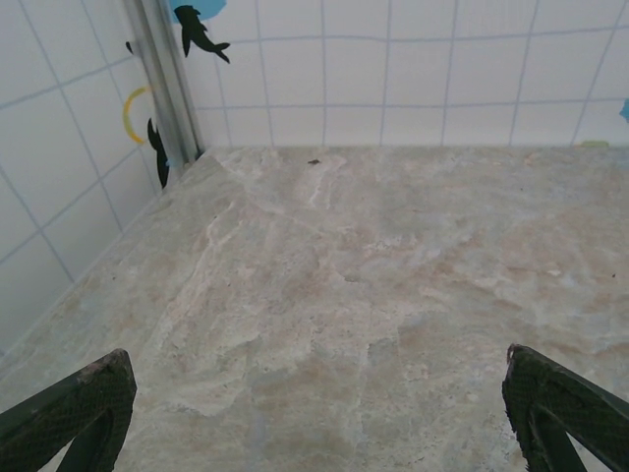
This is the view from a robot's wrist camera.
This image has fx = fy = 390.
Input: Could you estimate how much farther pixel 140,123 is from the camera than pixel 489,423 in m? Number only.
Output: 0.269
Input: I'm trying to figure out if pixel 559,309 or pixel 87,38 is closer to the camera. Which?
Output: pixel 559,309
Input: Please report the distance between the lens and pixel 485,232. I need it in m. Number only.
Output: 0.308
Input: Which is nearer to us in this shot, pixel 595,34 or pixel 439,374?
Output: pixel 439,374
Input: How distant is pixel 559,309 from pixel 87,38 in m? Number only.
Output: 0.464
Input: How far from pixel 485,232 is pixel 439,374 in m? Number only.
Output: 0.142
